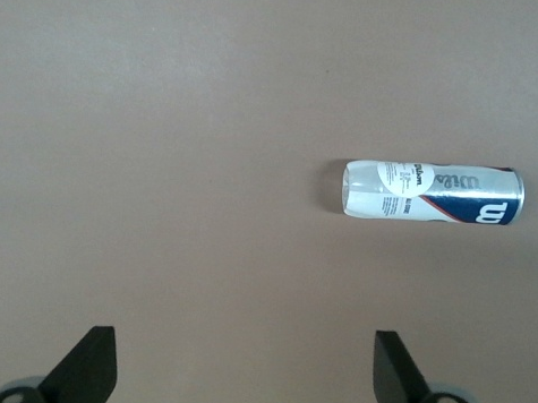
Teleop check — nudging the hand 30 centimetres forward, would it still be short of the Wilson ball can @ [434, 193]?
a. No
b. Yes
b
